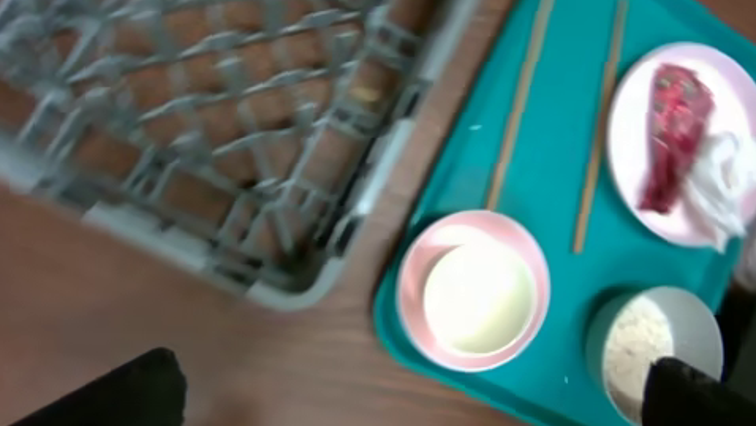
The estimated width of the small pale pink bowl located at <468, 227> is 11.9 cm.
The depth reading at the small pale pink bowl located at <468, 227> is 39.0 cm.
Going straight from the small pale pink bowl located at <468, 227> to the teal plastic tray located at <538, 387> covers 16.8 cm.
